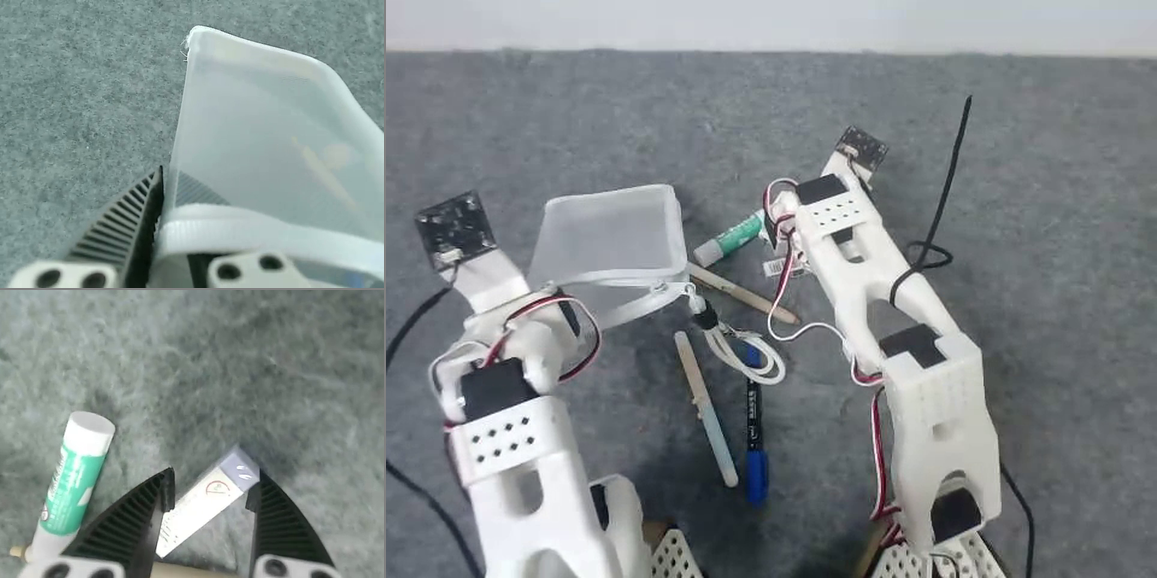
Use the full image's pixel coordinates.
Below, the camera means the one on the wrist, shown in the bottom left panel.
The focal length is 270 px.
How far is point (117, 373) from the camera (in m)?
0.13
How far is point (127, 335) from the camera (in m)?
0.12
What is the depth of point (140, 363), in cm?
12.3
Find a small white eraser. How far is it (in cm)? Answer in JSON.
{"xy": [201, 507], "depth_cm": 12.2}
